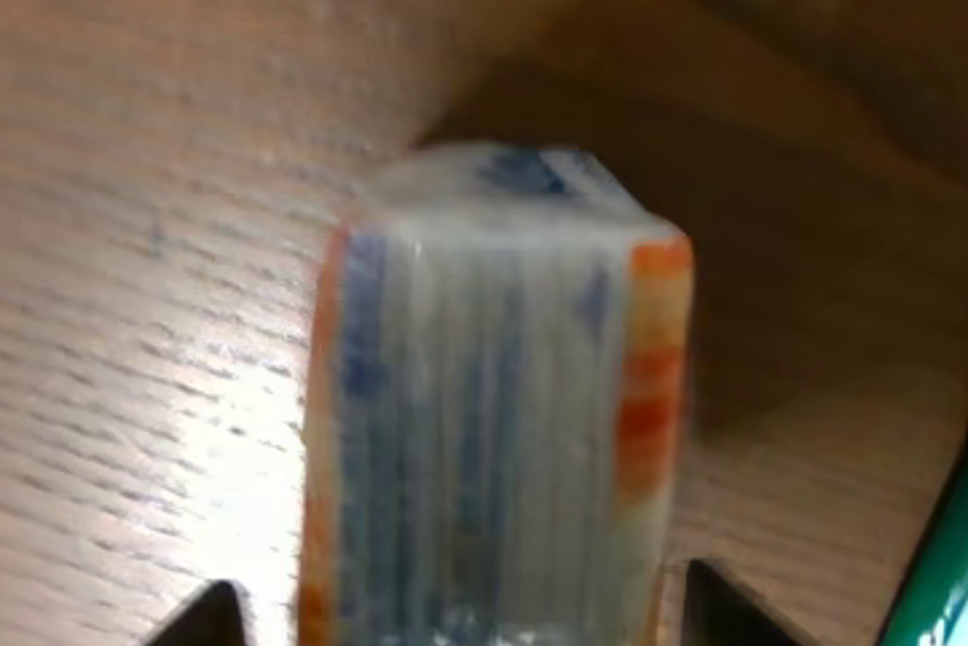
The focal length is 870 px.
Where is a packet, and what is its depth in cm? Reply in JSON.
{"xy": [500, 320], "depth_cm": 6.1}
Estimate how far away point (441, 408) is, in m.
0.062
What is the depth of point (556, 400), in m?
0.063
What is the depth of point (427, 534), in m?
0.065
